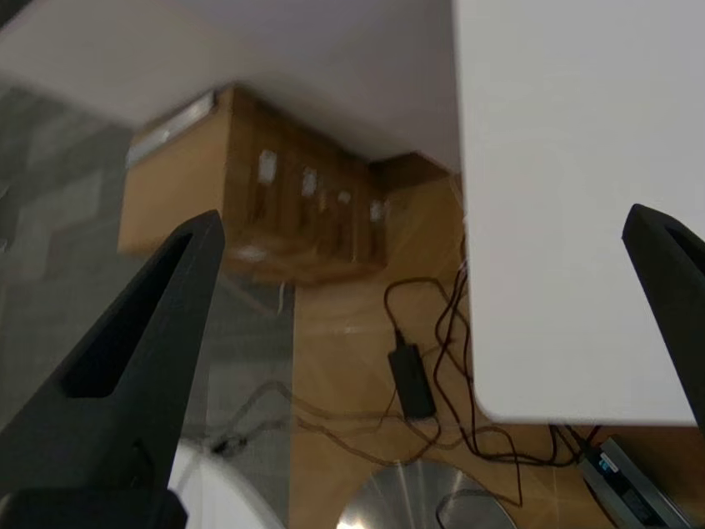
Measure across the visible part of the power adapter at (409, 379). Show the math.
Real span ≈ 25.0 cm
Edges: (396, 330), (421, 418)
Apparent span = sqrt((421 - 396)^2 + (418 - 330)^2) = 91 px
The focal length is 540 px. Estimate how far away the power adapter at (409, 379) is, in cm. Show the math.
Depth = focal length * real span / apparent span = 540 * 25.0 / 91 = 148.4 cm
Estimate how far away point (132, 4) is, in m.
0.906
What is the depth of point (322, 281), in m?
1.684
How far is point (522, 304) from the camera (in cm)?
53.1
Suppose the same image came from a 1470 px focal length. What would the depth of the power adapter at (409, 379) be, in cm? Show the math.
Depth = focal length * real span / apparent span = 1470 * 25.0 / 91 = 403.8 cm
